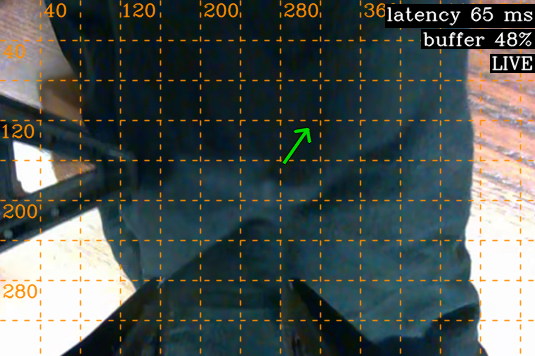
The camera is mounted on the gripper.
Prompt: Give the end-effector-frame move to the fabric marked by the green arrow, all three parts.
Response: Right 3 centimetres, up 4 centimetres, forward 5 centimetres.

